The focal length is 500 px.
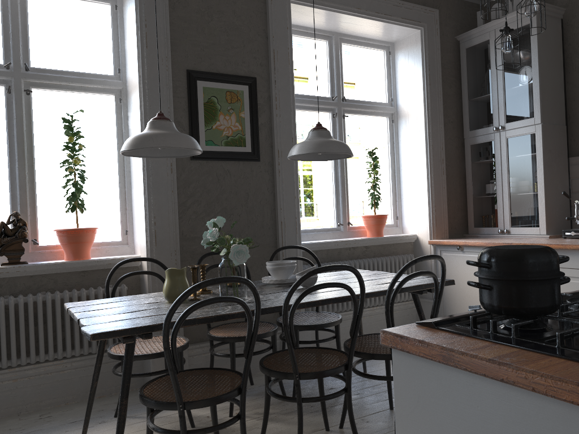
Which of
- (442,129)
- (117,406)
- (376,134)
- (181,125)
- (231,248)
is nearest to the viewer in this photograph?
(231,248)

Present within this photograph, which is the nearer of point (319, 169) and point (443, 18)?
point (443, 18)

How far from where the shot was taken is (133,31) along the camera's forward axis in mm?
3304

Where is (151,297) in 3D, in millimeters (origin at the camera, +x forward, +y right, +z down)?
(2665, -851, 429)

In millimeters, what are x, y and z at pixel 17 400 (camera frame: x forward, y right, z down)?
(3035, -1778, 1112)

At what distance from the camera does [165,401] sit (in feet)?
6.26

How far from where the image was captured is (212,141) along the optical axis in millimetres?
3497

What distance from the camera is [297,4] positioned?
3.88 m

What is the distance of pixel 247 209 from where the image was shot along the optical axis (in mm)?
3628

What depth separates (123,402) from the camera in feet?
6.52

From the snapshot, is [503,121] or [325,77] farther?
[325,77]

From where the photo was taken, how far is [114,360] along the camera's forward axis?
3.32 meters

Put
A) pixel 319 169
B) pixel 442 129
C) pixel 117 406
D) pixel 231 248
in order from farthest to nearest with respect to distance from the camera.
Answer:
pixel 319 169, pixel 442 129, pixel 117 406, pixel 231 248

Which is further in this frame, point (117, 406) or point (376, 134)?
point (376, 134)

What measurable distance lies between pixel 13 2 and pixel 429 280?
10.3ft

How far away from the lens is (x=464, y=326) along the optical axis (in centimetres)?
113

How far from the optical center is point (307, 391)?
319 centimetres

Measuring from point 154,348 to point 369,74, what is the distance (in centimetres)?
760

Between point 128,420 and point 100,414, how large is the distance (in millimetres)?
235

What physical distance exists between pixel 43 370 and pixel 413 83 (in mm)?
3740

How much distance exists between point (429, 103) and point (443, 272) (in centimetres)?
248

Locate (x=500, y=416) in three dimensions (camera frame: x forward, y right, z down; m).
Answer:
(0.89, 0.34, 0.35)

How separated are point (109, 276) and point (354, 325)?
1553mm
